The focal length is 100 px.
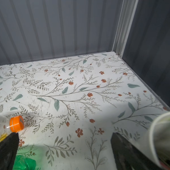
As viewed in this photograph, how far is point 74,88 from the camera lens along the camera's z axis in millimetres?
298

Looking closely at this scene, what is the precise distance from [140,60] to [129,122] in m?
0.261

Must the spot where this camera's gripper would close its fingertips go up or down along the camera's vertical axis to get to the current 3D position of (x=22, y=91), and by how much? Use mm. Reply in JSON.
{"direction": "up", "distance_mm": 28}

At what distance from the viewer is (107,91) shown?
0.971 feet

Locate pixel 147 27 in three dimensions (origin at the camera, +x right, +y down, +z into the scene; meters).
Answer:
(0.204, -0.181, 0.365)

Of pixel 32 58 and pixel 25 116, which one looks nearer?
pixel 25 116

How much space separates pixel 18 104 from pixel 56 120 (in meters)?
0.128

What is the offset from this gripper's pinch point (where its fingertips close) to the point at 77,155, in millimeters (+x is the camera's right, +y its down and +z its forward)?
(3, 74, 87)

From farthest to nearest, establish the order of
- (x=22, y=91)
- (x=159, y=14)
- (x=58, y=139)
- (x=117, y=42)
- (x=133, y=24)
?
1. (x=117, y=42)
2. (x=133, y=24)
3. (x=159, y=14)
4. (x=22, y=91)
5. (x=58, y=139)

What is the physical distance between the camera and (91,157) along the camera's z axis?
182 mm

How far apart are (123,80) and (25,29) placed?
16.46 inches

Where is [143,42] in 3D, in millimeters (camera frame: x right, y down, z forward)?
(203, -145, 390)

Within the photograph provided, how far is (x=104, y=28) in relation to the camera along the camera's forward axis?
434 millimetres

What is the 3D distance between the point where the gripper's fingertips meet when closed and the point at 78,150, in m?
0.116

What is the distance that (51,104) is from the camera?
252 mm

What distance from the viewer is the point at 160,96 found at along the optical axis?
0.352 m

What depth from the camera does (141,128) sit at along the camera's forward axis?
23.0 cm

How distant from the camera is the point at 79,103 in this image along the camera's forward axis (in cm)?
26.2

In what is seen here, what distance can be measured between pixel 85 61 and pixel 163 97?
27.3 centimetres

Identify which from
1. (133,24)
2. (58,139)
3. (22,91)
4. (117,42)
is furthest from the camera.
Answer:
(117,42)

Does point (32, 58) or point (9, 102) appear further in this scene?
point (32, 58)

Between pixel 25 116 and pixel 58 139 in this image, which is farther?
pixel 25 116

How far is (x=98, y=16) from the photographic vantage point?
1.305 ft

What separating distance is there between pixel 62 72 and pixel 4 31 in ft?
0.981

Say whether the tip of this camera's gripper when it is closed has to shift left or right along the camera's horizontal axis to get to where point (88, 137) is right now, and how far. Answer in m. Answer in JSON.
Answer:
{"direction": "right", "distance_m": 0.024}

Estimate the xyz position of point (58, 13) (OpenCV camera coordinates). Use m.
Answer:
(-0.102, -0.258, 0.351)

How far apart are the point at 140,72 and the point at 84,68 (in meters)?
0.213
